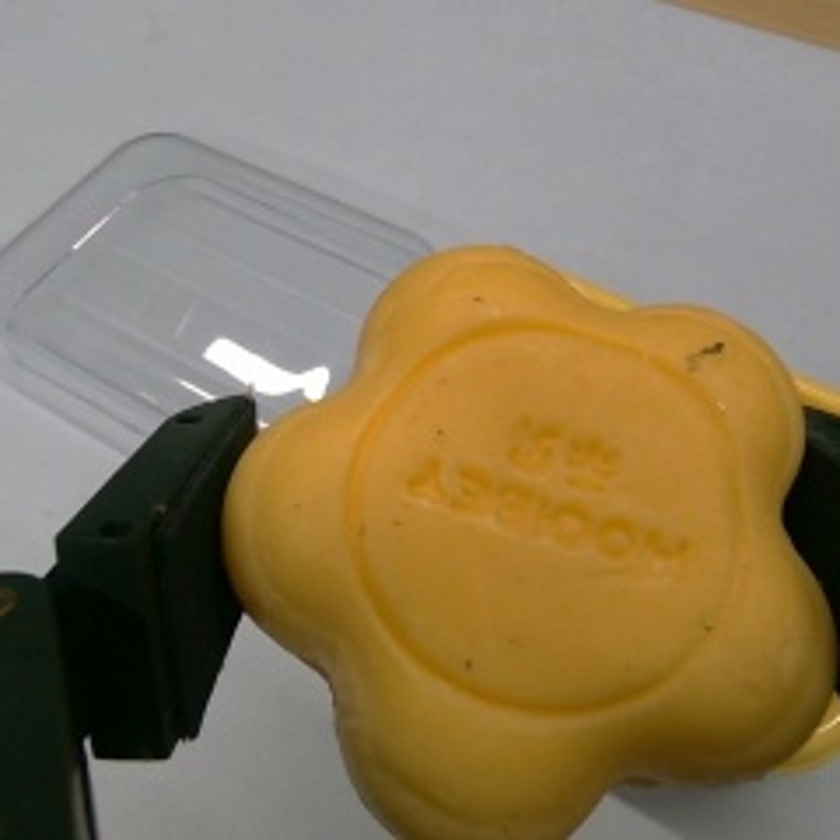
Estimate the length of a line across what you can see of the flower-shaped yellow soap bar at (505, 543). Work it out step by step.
Actual size ~ 4.8 cm
Edge pixels: (235, 582), (783, 503)
Apparent size = sqrt((783 - 235)**2 + (582 - 503)**2) = 554 px
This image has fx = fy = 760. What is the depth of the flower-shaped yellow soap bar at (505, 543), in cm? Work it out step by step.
Depth = focal length * actual size / apparent size = 760 * 4.8 / 554 = 6.6 cm
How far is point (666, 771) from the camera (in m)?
0.061
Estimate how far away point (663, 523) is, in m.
0.061
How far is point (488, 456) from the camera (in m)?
0.063
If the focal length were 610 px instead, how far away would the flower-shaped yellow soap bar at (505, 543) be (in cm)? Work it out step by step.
Depth = focal length * actual size / apparent size = 610 * 4.8 / 554 = 5.3 cm
